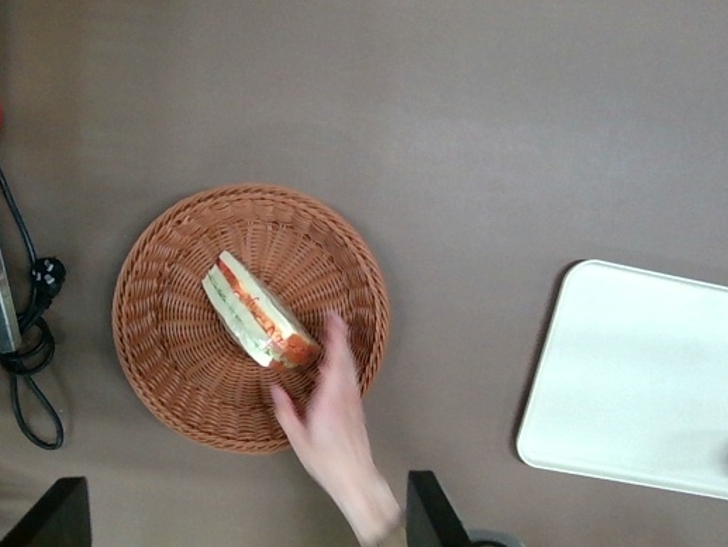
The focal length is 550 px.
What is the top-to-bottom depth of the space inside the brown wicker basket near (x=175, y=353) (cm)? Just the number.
4.5
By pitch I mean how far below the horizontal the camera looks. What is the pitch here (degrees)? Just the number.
79
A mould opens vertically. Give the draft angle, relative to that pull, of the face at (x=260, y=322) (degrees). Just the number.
42
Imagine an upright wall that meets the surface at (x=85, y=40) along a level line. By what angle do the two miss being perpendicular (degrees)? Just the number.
0
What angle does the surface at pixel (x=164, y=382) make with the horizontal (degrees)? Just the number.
57
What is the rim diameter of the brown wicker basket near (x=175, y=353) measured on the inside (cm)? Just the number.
27.3
